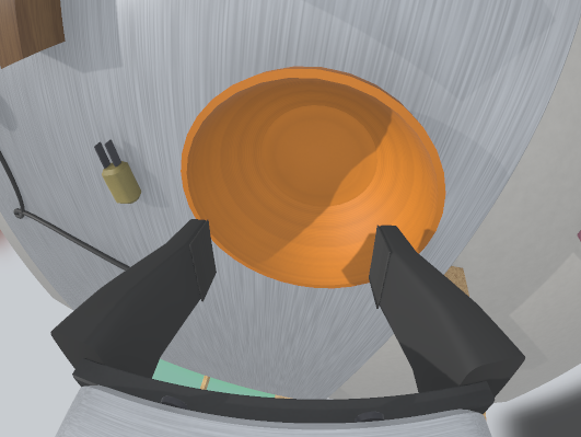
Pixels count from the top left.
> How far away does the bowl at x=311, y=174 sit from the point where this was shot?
Roughly 15.0 cm
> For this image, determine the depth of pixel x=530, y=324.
Roughly 160.6 cm
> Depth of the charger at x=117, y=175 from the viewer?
Roughly 16.7 cm
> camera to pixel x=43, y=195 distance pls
Roughly 23.8 cm
